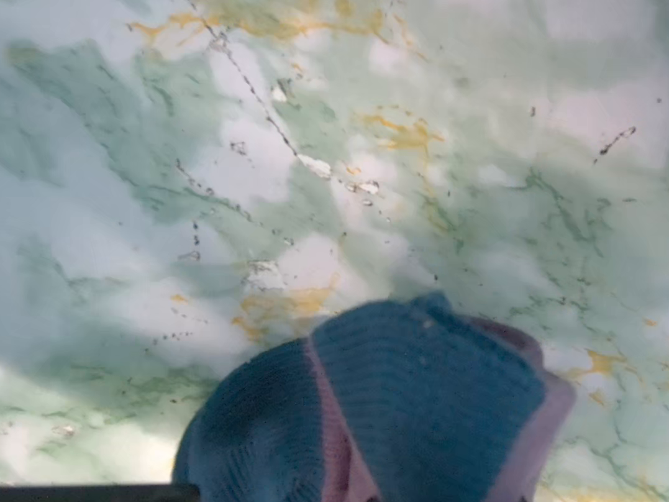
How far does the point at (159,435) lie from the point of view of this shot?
Roughly 0.15 metres.
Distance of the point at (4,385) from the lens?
Roughly 0.17 metres.
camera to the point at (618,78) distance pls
Roughly 0.11 metres.
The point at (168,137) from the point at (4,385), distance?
Roughly 0.10 metres.
